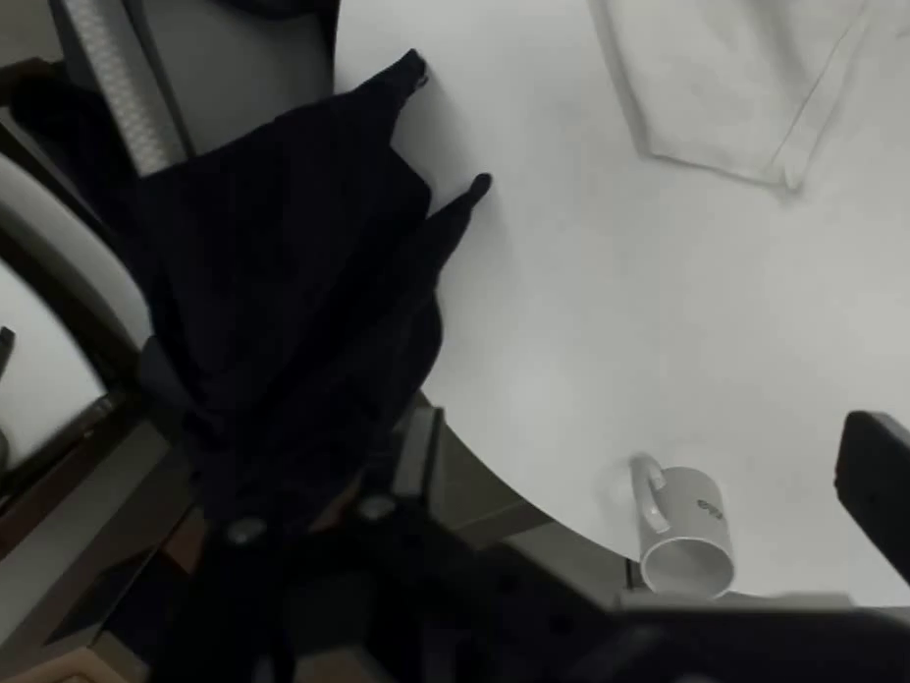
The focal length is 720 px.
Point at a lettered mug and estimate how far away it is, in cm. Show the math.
Location: (683, 527)
Opposite edges: (639, 529), (727, 521)
Span in the image = sqrt((727 - 639)**2 + (529 - 521)**2) = 88 px
Actual span ~ 7.6 cm
Distance = focal length * actual span / span in the image = 720 * 7.6 / 88 = 62.2 cm
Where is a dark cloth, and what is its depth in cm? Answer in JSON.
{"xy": [282, 244], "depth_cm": 31.0}
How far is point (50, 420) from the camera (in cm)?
104.1
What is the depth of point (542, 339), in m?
0.645
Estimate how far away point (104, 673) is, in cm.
95.5
